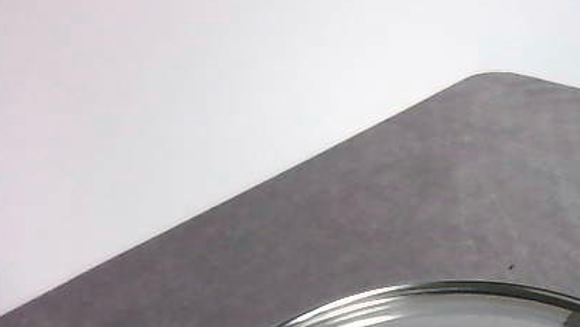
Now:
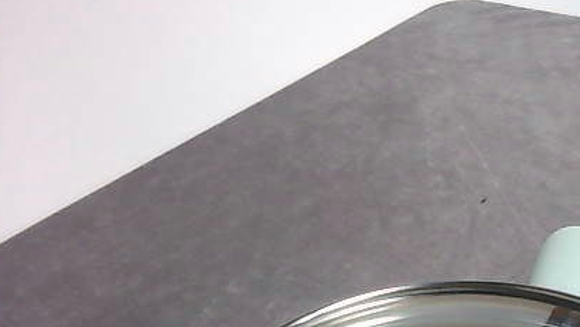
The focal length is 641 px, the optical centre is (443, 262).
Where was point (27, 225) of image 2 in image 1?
[94, 264]
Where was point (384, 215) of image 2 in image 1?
[419, 275]
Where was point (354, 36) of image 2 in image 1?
[397, 101]
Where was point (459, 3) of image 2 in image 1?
[495, 75]
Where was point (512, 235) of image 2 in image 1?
hidden
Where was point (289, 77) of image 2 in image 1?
[336, 137]
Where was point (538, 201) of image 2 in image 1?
[561, 271]
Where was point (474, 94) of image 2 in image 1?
[506, 163]
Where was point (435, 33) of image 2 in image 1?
[471, 102]
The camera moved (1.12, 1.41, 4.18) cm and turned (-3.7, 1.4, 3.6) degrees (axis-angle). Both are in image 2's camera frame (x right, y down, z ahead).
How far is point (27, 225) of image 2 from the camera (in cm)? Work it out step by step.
In image 1: (94, 264)
Lens distortion: small
With the camera's turn undone = (94, 264) rotated by (3.7, -1.4, -3.6) degrees = (73, 245)
Parallax in x = 73 − 27 = 46 px
Pixels from centre = 73 − 443 = -370 px
Depth = (focal length × move right − pixels from centre × move ahead) / parallax = (641 × 1.12 − (-370) × 4.18) / 46 = (717.92 − (-1546.6)) / 46 = 2264.52 / 46 = 49.2 cm
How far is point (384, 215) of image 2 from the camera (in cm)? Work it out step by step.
In image 1: (419, 275)
Lens distortion: small
With the camera's turn undone = (419, 275) rotated by (3.7, -1.4, -3.6) degrees = (403, 236)
Parallax in y = 236 − 215 = 21 px
Pixels from centre = 236 − 262 = -26 px
Depth = (focal length × move down − pixels from centre × move ahead) / parallax = (641 × 1.41 − (-26) × 4.18) / 21 = (903.81 − (-108.68)) / 21 = 1012.49 / 21 = 48.2 cm
